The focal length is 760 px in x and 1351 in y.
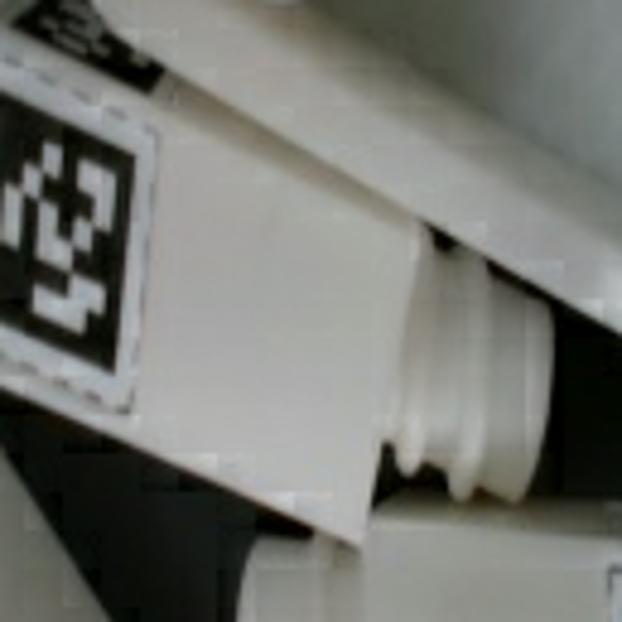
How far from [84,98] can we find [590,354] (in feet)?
0.30

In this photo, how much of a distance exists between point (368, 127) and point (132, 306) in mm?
38

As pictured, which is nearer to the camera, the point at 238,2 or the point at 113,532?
the point at 238,2

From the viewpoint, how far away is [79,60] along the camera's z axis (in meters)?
0.11

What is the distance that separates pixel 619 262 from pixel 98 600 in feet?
0.36

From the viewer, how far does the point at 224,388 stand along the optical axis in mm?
116

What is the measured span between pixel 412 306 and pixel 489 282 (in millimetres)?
15

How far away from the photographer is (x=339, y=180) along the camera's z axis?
0.11m

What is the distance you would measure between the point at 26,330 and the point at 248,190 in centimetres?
3.6

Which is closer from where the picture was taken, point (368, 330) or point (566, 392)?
point (368, 330)

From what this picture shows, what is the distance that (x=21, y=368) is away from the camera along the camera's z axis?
0.12 m

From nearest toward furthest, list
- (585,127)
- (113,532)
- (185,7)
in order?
(185,7) < (585,127) < (113,532)

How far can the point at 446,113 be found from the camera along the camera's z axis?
0.386ft

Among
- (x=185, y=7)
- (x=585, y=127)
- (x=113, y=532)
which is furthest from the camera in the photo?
(x=113, y=532)

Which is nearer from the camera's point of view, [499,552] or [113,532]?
[499,552]

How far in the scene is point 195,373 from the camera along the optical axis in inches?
4.55

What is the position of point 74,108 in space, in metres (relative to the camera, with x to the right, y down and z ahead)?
(-0.033, -0.016, 0.109)

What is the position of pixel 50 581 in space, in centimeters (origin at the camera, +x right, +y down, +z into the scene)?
(-5.1, 3.0, 15.0)

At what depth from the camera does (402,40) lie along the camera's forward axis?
12.7 centimetres

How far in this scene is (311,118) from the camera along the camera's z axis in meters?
0.10

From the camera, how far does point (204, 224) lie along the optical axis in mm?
111

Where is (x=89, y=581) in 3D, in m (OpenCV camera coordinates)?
(-0.046, 0.031, 0.158)
